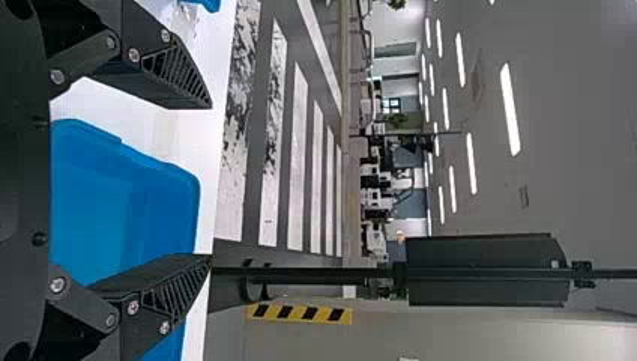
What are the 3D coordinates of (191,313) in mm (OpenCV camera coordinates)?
(-241, 247, 595)

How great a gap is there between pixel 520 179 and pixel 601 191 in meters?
1.393

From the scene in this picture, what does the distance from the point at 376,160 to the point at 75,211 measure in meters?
7.888

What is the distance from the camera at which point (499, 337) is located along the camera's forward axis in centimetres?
204.3

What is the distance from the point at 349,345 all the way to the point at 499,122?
3.847m

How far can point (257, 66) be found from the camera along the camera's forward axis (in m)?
2.863

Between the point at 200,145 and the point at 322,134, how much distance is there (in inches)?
183.62

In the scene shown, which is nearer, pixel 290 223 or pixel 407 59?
pixel 290 223

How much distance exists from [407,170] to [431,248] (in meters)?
6.424

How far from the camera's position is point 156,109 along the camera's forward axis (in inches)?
20.99

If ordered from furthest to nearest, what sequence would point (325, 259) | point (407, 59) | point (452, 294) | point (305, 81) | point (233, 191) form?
1. point (407, 59)
2. point (325, 259)
3. point (305, 81)
4. point (233, 191)
5. point (452, 294)

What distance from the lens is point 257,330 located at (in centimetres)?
236.1

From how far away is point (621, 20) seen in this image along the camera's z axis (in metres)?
2.458

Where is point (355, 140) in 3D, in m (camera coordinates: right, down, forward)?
(0.727, -0.867, 7.349)

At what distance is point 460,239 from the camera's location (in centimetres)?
164.7

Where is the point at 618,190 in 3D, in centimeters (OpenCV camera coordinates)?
(223.5, 8.4, 244.9)

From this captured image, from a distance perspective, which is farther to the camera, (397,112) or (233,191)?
(397,112)

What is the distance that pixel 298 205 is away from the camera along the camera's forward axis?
382.8 centimetres

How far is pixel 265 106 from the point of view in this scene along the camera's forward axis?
3.007 m

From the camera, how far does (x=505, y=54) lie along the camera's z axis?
4.347 meters

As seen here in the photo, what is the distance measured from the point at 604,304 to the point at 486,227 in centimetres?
245.2

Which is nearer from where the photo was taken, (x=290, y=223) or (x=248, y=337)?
(x=248, y=337)

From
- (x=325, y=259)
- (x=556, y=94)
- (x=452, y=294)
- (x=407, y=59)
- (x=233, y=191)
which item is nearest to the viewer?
(x=452, y=294)
